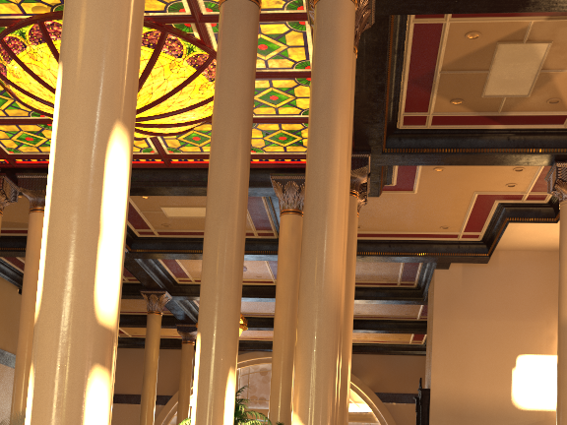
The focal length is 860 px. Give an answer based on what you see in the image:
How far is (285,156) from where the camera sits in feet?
43.4

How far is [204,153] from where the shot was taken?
13316 millimetres

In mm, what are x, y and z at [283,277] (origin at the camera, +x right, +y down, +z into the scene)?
(5, 970, 12791)

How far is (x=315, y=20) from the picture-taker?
25.5 feet

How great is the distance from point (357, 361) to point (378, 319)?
4.80 m

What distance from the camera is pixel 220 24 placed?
7.84 metres

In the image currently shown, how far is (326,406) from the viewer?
663cm

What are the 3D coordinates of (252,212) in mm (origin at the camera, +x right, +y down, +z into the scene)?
(-567, 30, 15888)

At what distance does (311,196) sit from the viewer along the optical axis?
23.6 feet

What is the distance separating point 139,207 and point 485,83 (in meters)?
7.18

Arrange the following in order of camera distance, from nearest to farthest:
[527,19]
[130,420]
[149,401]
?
[527,19]
[149,401]
[130,420]

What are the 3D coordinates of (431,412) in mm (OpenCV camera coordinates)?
(3054, 3994, 16893)

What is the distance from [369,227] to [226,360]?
388 inches

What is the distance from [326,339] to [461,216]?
932 centimetres

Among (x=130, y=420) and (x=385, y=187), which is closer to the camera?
(x=385, y=187)

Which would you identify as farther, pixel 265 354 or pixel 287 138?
pixel 265 354

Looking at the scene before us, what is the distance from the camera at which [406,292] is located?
67.7ft

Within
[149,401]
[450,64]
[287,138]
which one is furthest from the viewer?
[149,401]

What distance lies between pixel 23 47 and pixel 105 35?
21.9 feet

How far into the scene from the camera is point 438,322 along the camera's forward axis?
17.5 meters

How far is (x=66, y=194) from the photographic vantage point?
3636 millimetres

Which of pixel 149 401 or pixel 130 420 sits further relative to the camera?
pixel 130 420

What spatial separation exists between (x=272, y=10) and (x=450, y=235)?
8237 millimetres
